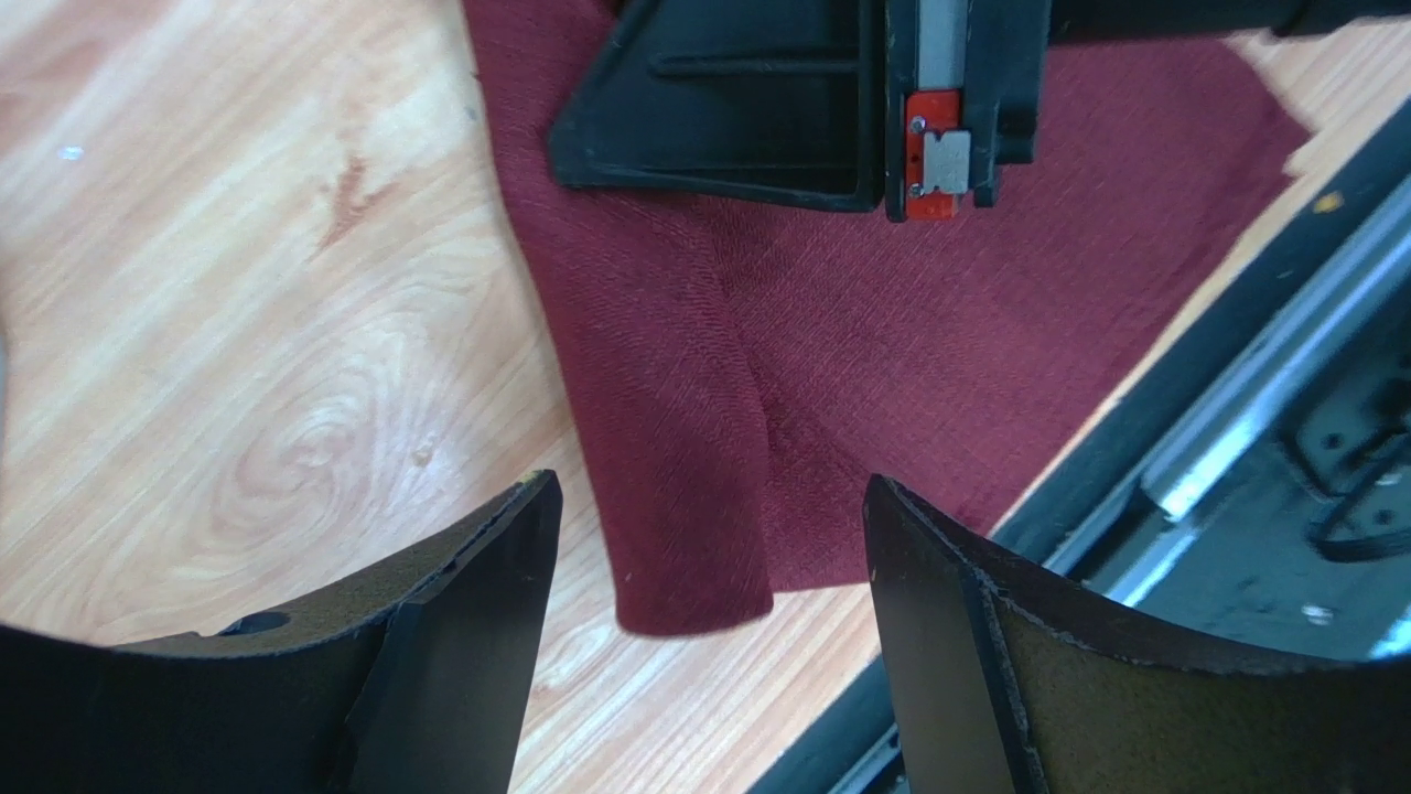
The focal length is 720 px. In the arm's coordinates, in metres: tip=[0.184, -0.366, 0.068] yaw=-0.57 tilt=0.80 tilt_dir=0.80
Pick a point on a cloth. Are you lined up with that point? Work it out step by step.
Cloth: pixel (806, 351)
Going straight down, the gripper lands at: (690, 471)
Error right in the picture ≈ 0.040 m
Error up in the picture ≈ 0.029 m
Picture right, in the arm's axes = (cos(yaw), sin(yaw)) = (cos(-0.57), sin(-0.57)) = (0.842, -0.540)
Picture up, in the arm's axes = (-sin(yaw), cos(yaw)) = (0.540, 0.842)
Move = error right * picture right + error up * picture up = 0.040 * (0.842, -0.540) + 0.029 * (0.540, 0.842) = (0.049, 0.003) m
Goal = tip + move = (0.184, -0.366) + (0.049, 0.003) = (0.233, -0.363) m
Distance to move = sqrt(0.049^2 + 0.003^2) = 0.049 m
Lined up (within 0.02 m)? 0.049 >= 0.02, so no
